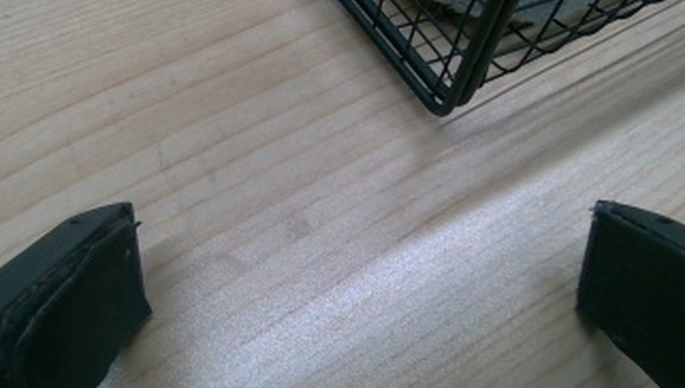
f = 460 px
**How far back from the surface at <668, 310> is the surface at <248, 227> along the optical axis (m)?**
0.032 m

**How far back from the surface at <673, 276> is the surface at <242, 133> along the optical axis (m)?**
0.045 m

**How far back from the surface at <440, 357> is the surface at <62, 37> along the optical axis (m)?**
0.034 m

**In three-dimensional space, how far apart are the surface at <248, 227> and the surface at <668, 310> (m)?**
0.080 m

**camera to the surface at <355, 101> distance pls
I need it in m.**
0.124 m

**Roughly how far is the surface at <242, 133> from the surface at <355, 101> in the actual scene (m)?**
0.031 m

